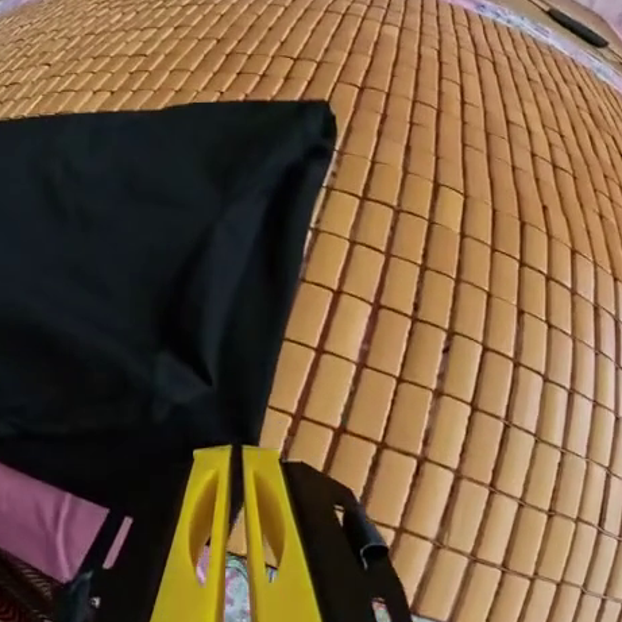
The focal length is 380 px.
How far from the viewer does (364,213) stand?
26.2 centimetres

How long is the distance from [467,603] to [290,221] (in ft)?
0.794

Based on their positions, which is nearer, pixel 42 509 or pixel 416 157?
pixel 42 509

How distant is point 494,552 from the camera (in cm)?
17.1

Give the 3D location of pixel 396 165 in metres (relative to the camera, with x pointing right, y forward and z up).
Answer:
(0.066, 0.289, 0.113)

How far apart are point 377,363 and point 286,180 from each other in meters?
0.132

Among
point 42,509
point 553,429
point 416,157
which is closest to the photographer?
point 42,509

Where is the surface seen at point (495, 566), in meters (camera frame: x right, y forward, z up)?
(0.114, 0.169, -0.131)

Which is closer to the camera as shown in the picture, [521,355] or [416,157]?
[521,355]

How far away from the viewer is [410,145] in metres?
0.306

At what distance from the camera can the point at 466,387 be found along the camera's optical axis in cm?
21.2

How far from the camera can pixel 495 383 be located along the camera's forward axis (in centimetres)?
21.6

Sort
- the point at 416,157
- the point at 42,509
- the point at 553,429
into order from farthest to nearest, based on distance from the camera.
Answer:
the point at 416,157, the point at 553,429, the point at 42,509

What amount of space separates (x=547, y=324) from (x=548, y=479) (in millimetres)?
102

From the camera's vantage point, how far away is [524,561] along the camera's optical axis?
0.170m

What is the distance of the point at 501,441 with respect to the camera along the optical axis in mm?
201

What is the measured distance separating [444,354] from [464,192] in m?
0.140

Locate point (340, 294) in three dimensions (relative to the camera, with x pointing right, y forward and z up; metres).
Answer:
(0.017, 0.230, 0.010)

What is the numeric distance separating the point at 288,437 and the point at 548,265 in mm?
230

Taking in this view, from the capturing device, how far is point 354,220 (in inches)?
10.14

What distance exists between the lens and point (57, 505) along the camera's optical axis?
6.27 inches

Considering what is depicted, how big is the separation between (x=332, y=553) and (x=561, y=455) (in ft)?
0.680

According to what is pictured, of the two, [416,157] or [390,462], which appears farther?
[416,157]
